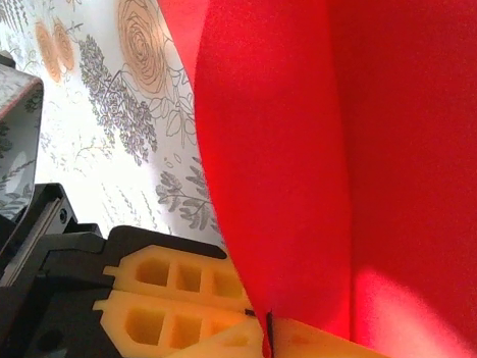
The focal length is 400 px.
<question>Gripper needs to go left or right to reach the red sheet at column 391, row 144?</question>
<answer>right</answer>
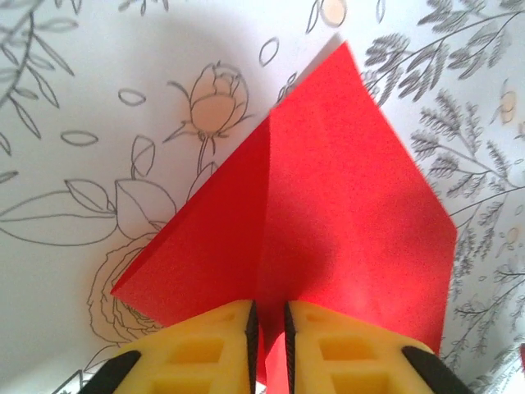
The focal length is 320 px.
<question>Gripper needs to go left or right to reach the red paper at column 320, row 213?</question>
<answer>right</answer>
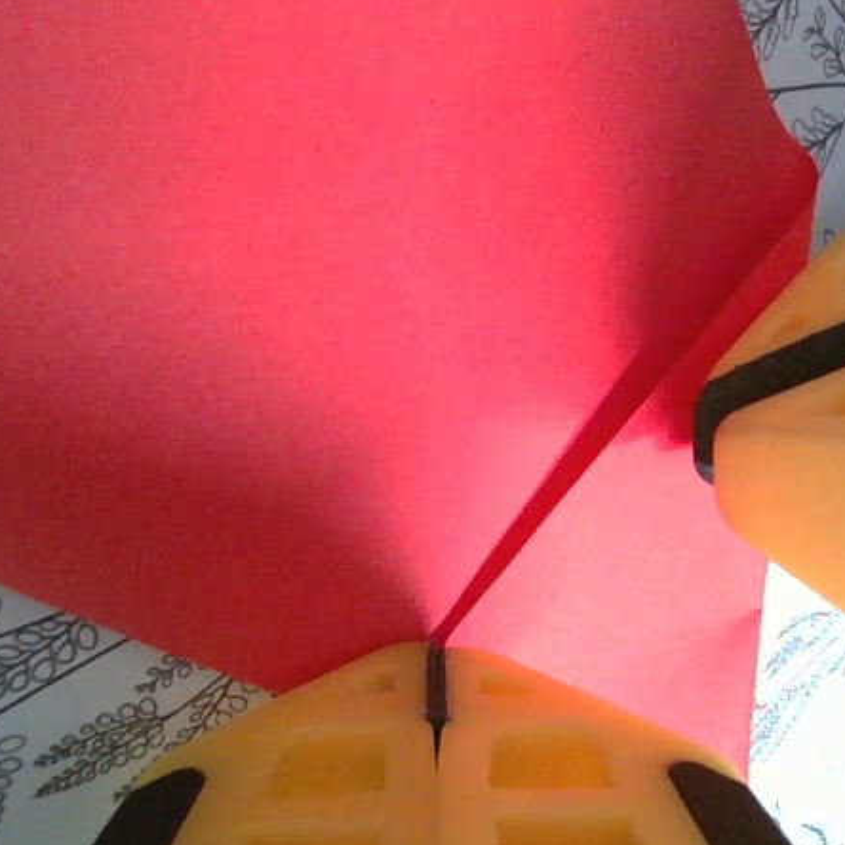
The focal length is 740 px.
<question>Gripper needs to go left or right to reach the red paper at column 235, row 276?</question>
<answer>left</answer>
